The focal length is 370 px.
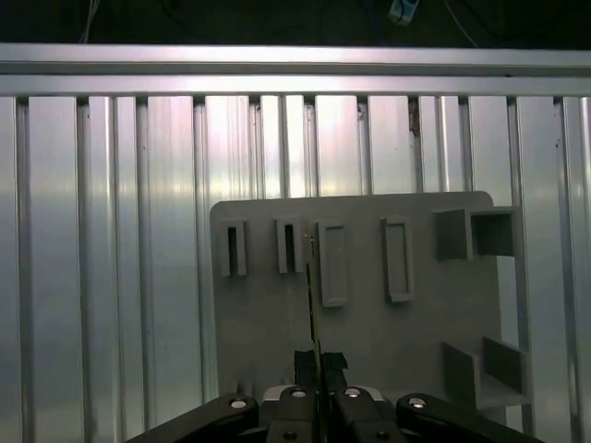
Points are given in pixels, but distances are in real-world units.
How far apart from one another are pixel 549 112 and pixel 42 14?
1.29 m

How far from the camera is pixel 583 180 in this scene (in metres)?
0.29

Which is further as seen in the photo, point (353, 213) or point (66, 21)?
point (66, 21)

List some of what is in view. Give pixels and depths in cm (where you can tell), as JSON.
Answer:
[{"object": "ram", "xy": [311, 295]}, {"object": "grey holder plate", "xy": [369, 351], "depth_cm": 25.7}]

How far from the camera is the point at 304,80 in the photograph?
0.877 ft

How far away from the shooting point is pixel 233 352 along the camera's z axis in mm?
249

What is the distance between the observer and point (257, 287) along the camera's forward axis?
0.25 metres

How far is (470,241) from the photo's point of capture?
0.744 feet

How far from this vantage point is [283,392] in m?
0.11

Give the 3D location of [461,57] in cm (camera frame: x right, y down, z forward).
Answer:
(12.8, -13.0, 27.7)

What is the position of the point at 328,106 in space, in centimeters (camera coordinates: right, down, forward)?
(2.5, -8.9, 26.9)

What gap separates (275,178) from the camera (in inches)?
10.38

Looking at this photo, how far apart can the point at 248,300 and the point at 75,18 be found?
3.863 ft

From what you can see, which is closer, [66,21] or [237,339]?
[237,339]

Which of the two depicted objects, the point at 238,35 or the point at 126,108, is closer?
the point at 126,108

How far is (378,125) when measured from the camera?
0.890 feet

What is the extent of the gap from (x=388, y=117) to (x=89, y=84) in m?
0.21
